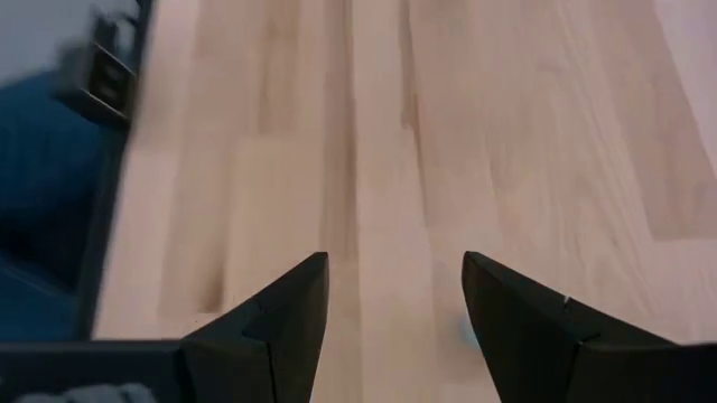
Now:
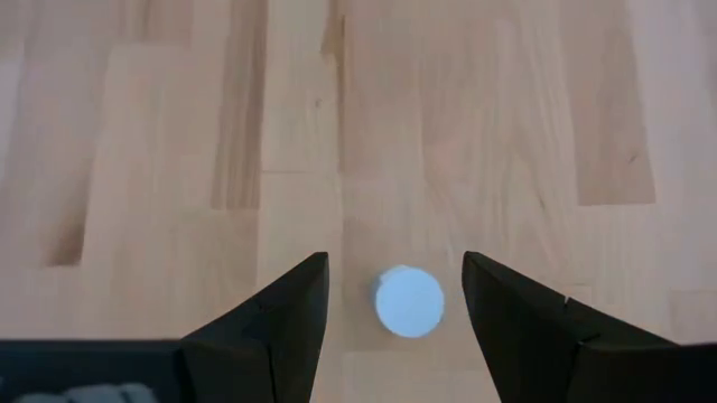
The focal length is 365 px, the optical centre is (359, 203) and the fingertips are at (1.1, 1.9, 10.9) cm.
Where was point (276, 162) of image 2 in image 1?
[371, 221]
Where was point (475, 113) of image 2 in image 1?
[539, 164]
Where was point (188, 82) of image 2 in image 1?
[297, 162]
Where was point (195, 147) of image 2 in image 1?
[305, 214]
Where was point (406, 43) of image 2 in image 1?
[471, 110]
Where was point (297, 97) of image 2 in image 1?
[384, 165]
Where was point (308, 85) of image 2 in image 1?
[392, 153]
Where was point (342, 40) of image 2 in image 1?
[416, 114]
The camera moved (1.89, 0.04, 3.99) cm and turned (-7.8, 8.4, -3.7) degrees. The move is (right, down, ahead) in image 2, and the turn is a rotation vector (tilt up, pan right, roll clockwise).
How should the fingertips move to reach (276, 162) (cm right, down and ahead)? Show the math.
Same point in image 1: (371, 221)
Lens distortion: small
Without the rotation = (371, 221) rotated by (7.8, -8.4, 3.7) degrees = (318, 170)
Parallax in x = 318 - 276 = 42 px
Pixels from centre = 318 - 359 = -41 px
Depth = (focal length * move right - pixels from centre * move ahead) / parallax = (365 * 1.89 - (-41) * 3.99) / 42 = (689.85 - (-163.59)) / 42 = 853.44 / 42 = 20.3 cm
Right of the camera = (x - centre x) * depth / focal length = (276 - 359) * 20.3 / 365 = -4.6 cm
Down from the camera = (y - centre y) * depth / focal length = (162 - 203) * 20.3 / 365 = -2.3 cm
From the fingertips = (right, down, depth) - fingertips = (-4.6, -2.3, 20.3) - (1.1, 1.9, 10.9) = (-5.7, -4.2, 9.4) cm
Between the fingers? no
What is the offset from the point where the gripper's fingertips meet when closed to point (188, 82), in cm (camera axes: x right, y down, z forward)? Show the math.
Same point in image 1: (297, 162)
Lens distortion: small
Without the rotation = (297, 162) rotated by (7.8, -8.4, 3.7) degrees = (242, 102)
Parallax in x = 242 - 188 = 54 px
Pixels from centre = 242 - 359 = -117 px
Depth = (focal length * move right - pixels from centre * move ahead) / parallax = (365 * 1.89 - (-117) * 3.99) / 54 = (689.85 - (-466.83)) / 54 = 1156.68 / 54 = 21.4 cm
Right of the camera = (x - centre x) * depth / focal length = (188 - 359) * 21.4 / 365 = -10.0 cm
Down from the camera = (y - centre y) * depth / focal length = (82 - 203) * 21.4 / 365 = -7.1 cm
From the fingertips = (right, down, depth) - fingertips = (-10.0, -7.1, 21.4) - (1.1, 1.9, 10.9) = (-11.1, -9.0, 10.5) cm
Between the fingers? no
